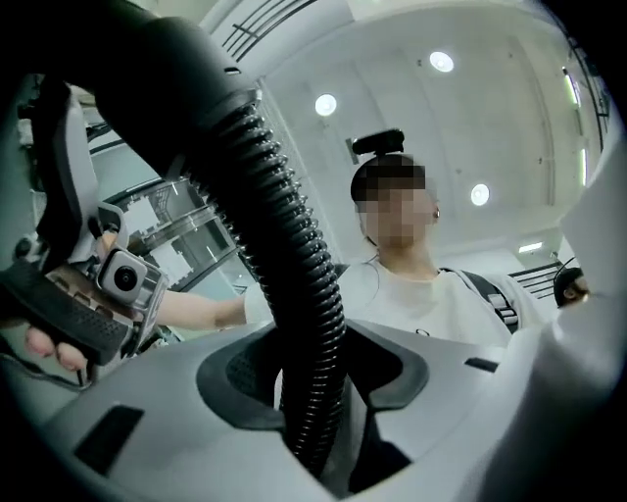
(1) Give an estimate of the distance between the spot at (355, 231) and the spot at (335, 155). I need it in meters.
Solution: around 2.352 meters
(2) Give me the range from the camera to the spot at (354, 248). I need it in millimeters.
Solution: around 4967 millimeters
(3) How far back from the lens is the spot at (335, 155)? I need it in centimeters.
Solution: around 359.2 centimeters
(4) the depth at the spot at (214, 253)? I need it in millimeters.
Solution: around 2393 millimeters
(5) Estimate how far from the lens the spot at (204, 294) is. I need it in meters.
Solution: around 2.137 meters
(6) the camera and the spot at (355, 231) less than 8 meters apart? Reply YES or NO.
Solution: YES
